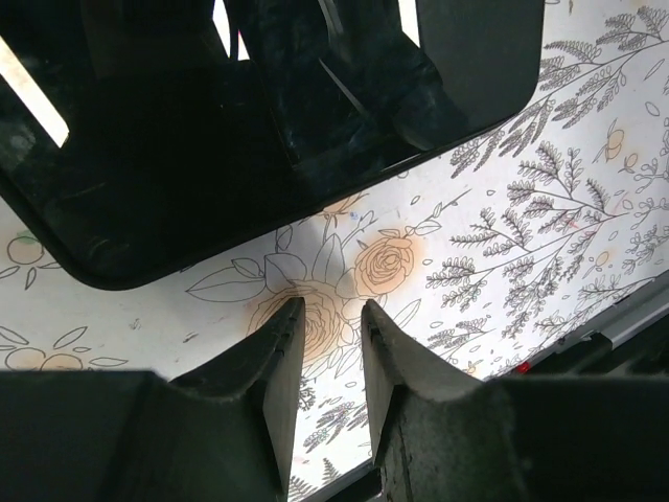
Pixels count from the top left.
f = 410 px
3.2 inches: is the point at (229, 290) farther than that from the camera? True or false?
True
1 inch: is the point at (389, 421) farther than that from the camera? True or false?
True
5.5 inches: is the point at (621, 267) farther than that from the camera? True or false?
True
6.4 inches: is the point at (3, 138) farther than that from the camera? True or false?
False
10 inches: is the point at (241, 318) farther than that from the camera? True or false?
False
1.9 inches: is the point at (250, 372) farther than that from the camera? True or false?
True
